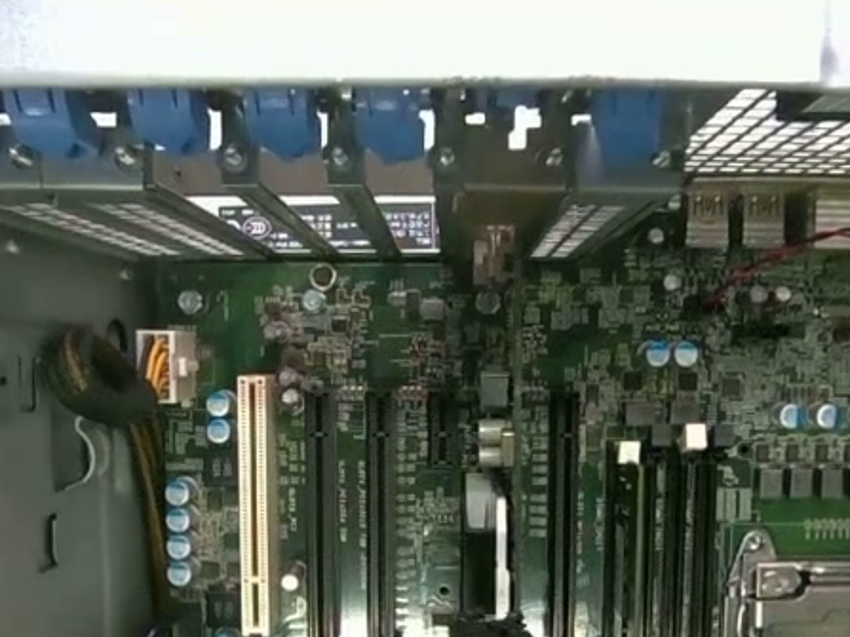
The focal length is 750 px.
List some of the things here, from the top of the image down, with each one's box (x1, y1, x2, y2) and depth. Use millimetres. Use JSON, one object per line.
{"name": "blue plastic clip", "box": [354, 87, 424, 164], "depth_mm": 130}
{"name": "blue plastic clip", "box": [127, 89, 211, 156], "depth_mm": 130}
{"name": "blue plastic clip", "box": [4, 89, 101, 160], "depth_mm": 129}
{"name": "blue plastic clip", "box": [243, 89, 321, 160], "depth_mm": 129}
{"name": "blue plastic clip", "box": [589, 89, 664, 165], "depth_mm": 130}
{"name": "metal expansion slot cover", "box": [236, 375, 278, 635], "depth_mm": 243}
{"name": "blue cylindrical capacitor", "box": [205, 390, 236, 418], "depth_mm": 247}
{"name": "blue cylindrical capacitor", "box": [205, 418, 232, 445], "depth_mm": 247}
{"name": "blue cylindrical capacitor", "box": [164, 475, 200, 508], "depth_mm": 249}

